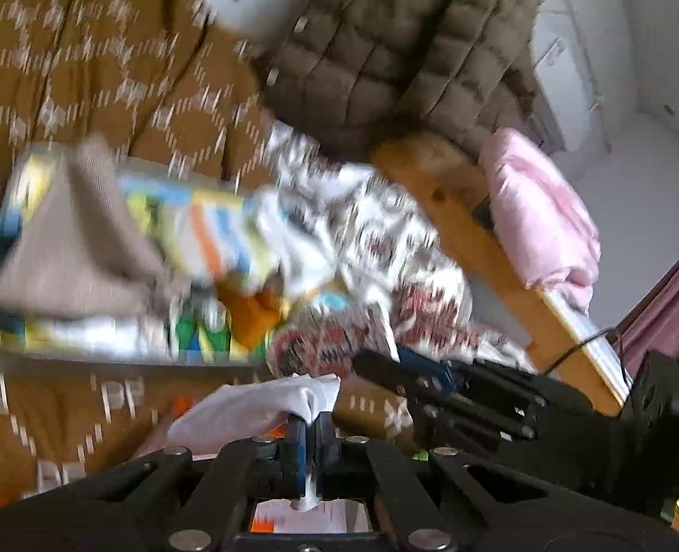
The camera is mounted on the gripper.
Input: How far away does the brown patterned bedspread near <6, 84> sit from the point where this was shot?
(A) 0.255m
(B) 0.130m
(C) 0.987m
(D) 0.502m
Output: A
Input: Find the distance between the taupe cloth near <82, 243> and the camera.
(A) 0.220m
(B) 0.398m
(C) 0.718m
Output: A
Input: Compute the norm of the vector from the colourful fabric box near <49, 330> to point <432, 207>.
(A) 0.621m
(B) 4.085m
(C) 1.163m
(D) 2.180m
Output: A
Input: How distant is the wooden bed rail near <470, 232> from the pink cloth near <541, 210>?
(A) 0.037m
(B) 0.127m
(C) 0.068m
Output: B
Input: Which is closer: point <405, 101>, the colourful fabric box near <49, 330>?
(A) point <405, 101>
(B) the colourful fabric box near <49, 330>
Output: B
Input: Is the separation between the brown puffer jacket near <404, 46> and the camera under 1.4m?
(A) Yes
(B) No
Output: A
